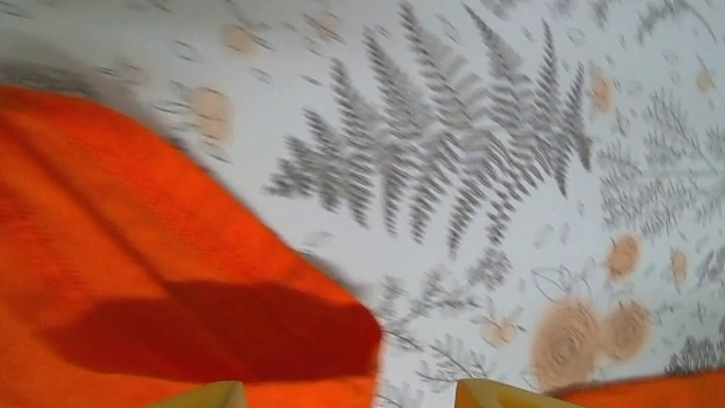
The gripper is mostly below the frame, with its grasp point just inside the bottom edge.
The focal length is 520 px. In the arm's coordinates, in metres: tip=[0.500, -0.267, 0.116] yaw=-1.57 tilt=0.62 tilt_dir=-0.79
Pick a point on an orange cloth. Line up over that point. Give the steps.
Orange cloth: pixel (91, 278)
Where the gripper would land: (229, 309)
Gap right in the picture ≈ -0.041 m
Gap up in the picture ≈ 0.014 m
Picture right, in the arm's axes = (cos(yaw), sin(yaw)) = (cos(-1.57), sin(-1.57)) = (0.001, -1.000)
Picture up, in the arm's axes = (-sin(yaw), cos(yaw)) = (1.000, 0.001)
Move = gap right · picture right + gap up · picture up = -0.041 · (0.001, -1.000) + 0.014 · (1.000, 0.001) = (0.014, 0.041) m
Target = tip + move = (0.500, -0.267) + (0.014, 0.041) = (0.514, -0.226) m
Length of the move = √(0.014² + 0.041²) = 0.043 m
Lined up to begin with (within 0.02 m)? 0.043 ≥ 0.02, so no
